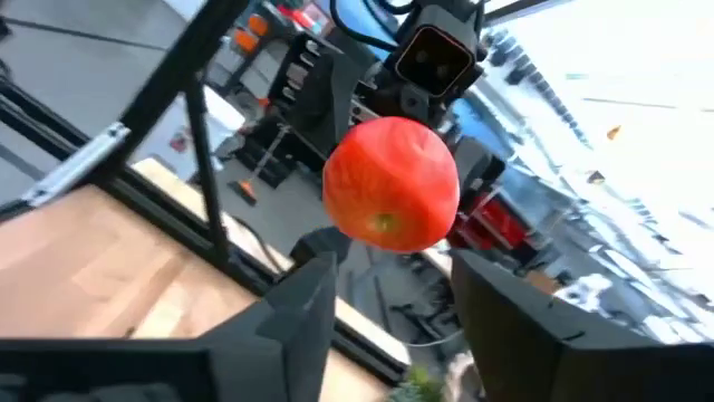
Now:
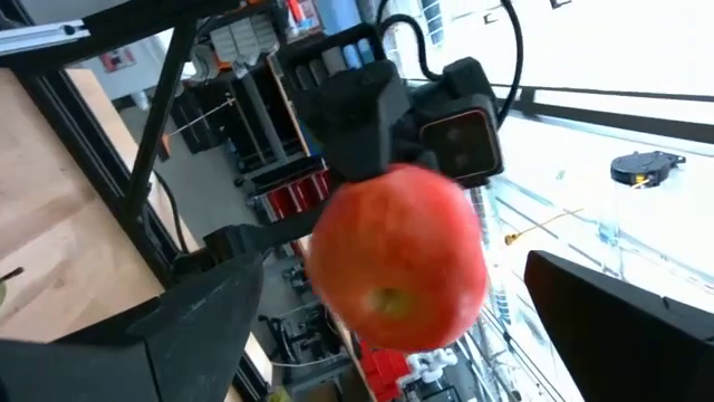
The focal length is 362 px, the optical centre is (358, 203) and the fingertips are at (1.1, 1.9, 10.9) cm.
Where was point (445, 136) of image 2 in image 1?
[416, 61]
